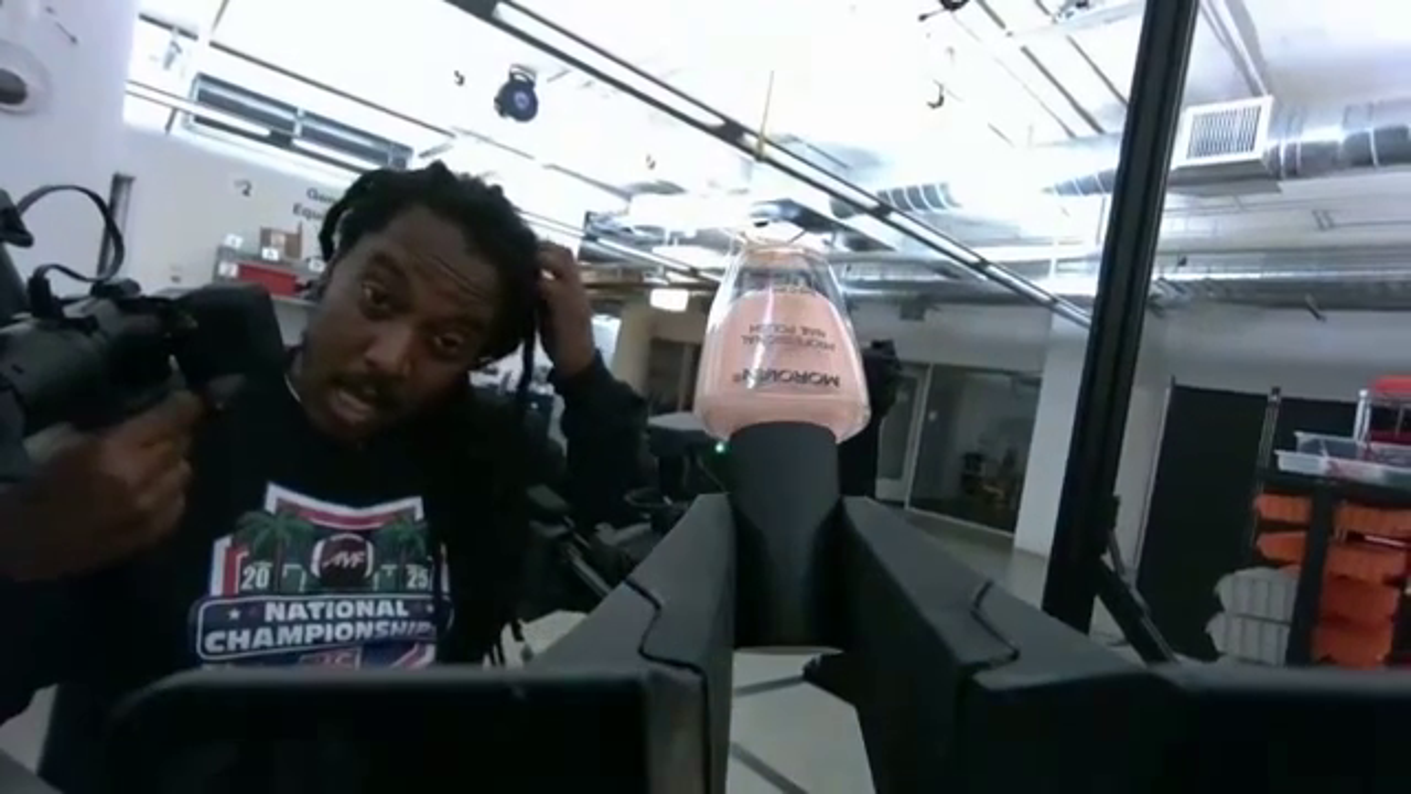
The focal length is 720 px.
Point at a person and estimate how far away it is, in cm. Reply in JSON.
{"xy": [362, 486], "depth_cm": 58.3}
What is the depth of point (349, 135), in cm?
434.2
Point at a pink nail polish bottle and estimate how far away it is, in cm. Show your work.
Location: (781, 340)
Endpoints: (707, 336), (855, 339)
Span in pixels = √((855 − 707)² + (339 − 336)²) = 148 px
Physical span ≈ 2.3 cm
Depth = focal length × physical span ÷ span in pixels = 720 × 2.3 ÷ 148 = 11.2 cm
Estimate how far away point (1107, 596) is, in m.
0.645
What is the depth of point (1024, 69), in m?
3.473
